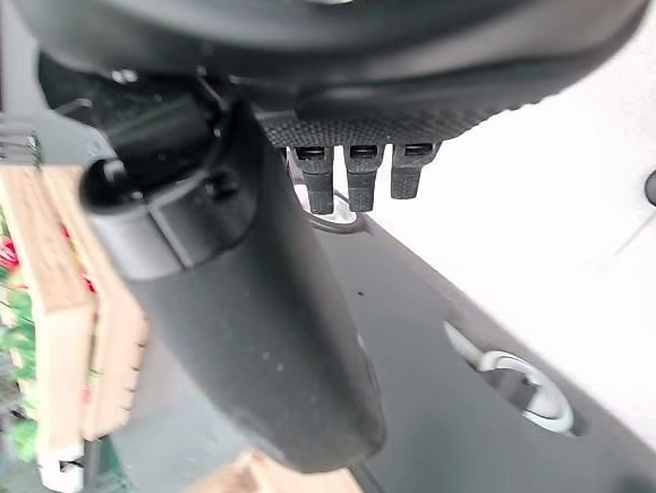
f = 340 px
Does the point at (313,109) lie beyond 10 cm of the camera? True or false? False.
